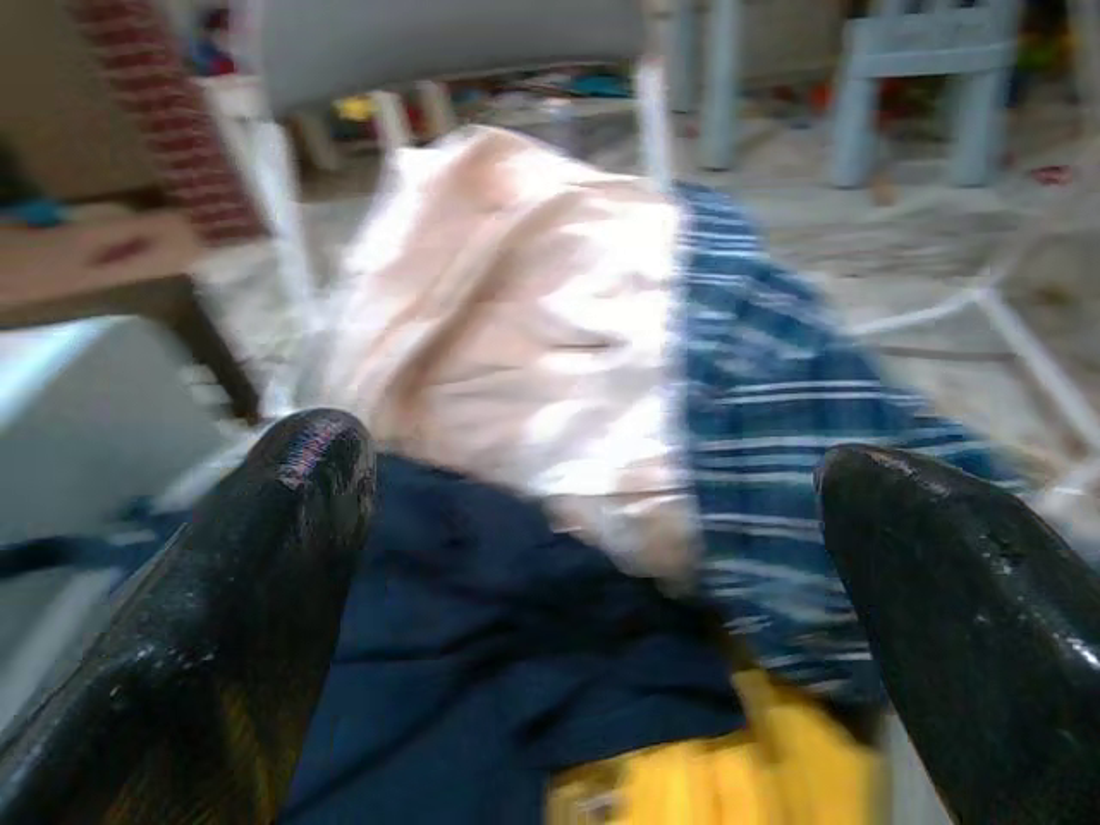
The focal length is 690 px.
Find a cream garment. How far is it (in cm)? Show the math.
Pixel: (502, 353)
Edges: (487, 480), (634, 179)
Apparent size = √((634 - 487)² + (480 - 179)²) = 335 px
Actual size ≈ 13.8 cm
Depth = focal length · actual size / apparent size = 690 · 13.8 / 335 = 28.4 cm
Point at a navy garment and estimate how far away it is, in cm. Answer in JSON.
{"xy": [502, 660], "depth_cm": 25.1}
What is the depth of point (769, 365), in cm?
22.7
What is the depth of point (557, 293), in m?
0.281
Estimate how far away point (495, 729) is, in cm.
23.3
